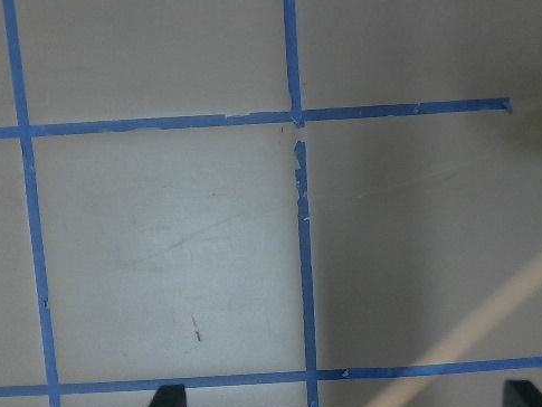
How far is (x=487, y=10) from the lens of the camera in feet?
1.425

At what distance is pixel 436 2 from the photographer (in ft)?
1.431

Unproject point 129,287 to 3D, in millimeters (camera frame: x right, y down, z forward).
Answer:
(-129, 77, 481)

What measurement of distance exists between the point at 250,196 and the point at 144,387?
0.206 metres

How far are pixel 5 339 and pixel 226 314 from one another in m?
0.206

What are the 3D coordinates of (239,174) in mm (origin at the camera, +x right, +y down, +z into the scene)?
(-28, -25, 463)

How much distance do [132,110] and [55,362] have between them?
0.245 meters

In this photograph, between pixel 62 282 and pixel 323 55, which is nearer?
pixel 323 55

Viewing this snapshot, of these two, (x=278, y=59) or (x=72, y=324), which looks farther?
(x=72, y=324)

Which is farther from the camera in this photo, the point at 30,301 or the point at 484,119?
the point at 30,301

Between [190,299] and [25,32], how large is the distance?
272 mm

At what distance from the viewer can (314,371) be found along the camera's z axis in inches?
18.90

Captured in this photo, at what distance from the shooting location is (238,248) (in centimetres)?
47.1

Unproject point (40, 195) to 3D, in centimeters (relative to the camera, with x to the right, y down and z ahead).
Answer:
(-20.5, -0.7, 47.5)

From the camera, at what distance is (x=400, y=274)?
46.5cm

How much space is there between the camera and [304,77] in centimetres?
45.0

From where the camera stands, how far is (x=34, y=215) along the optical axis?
477 millimetres

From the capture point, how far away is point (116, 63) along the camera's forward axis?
45.8cm

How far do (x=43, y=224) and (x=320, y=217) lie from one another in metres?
0.249

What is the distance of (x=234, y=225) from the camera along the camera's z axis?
46.9 cm

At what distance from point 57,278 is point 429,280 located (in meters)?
0.339
